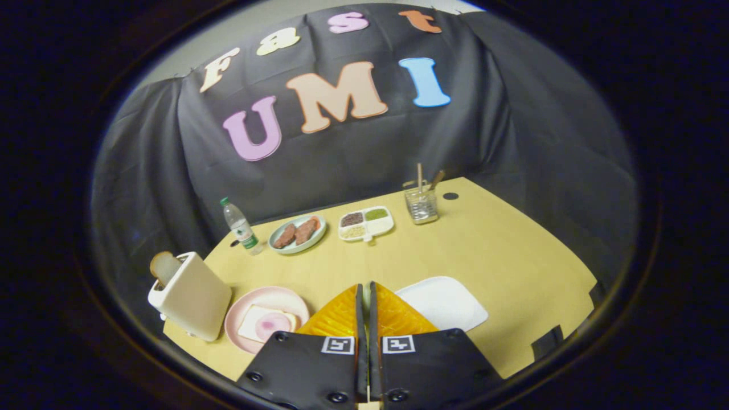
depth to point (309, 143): 73.1 centimeters.
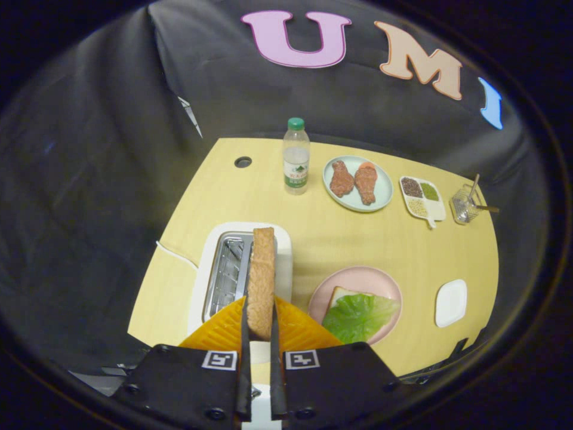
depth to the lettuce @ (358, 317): 31.2 centimeters.
